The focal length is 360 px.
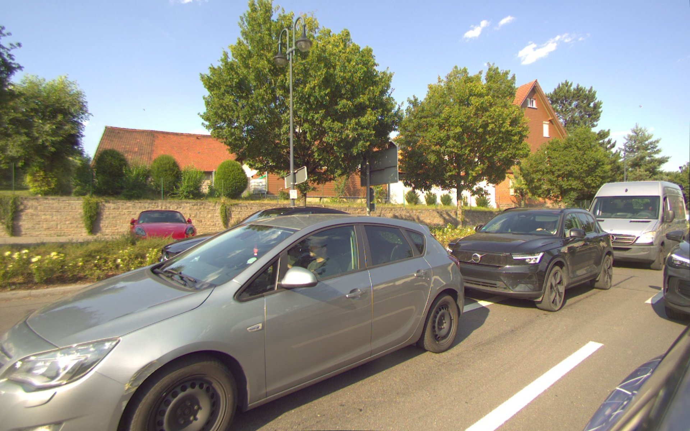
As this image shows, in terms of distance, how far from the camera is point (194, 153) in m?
39.4

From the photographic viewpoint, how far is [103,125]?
39.4 metres

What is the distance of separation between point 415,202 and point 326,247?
27546 mm

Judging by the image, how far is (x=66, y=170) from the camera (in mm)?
22825

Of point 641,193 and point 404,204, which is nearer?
point 641,193

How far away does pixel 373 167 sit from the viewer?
50.3 feet

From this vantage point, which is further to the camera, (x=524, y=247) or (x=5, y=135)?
(x=5, y=135)

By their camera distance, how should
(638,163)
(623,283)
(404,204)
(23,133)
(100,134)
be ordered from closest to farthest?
(623,283)
(23,133)
(404,204)
(100,134)
(638,163)

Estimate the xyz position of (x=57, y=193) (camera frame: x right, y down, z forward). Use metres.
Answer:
(-15.41, -0.94, 19.45)

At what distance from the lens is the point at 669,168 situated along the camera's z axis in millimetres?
40148

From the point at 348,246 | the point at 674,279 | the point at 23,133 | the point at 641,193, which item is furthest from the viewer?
the point at 23,133

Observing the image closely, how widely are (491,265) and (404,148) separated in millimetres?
13309

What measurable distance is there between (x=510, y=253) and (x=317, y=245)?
352 cm

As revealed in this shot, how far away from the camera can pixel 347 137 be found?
11.9 metres

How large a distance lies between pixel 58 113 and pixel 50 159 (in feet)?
8.17

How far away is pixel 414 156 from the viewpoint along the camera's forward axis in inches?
707

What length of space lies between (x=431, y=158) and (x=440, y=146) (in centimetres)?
65

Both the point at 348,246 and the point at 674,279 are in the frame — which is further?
the point at 674,279

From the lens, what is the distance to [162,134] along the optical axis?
135ft

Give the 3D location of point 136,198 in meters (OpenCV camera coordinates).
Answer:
(-11.69, -0.72, 20.43)

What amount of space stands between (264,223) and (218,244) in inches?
22.3

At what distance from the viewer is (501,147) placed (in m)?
19.3

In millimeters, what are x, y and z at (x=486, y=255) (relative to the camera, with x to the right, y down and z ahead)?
(2328, 679, 5684)
